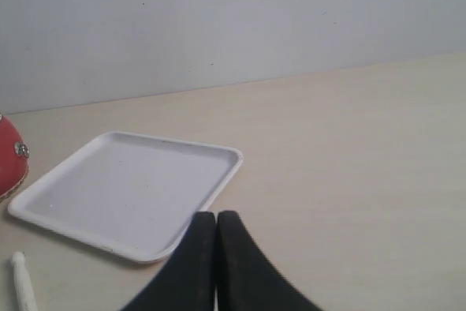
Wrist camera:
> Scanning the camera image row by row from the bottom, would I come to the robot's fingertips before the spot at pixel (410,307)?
No.
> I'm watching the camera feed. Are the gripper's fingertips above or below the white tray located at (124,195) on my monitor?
In the photo, the gripper's fingertips are below the white tray located at (124,195).
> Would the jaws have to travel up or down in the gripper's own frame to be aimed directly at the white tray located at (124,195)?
Move down.
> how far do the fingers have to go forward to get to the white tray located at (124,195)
I'd say 0.325 m.
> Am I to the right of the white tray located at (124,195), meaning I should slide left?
yes
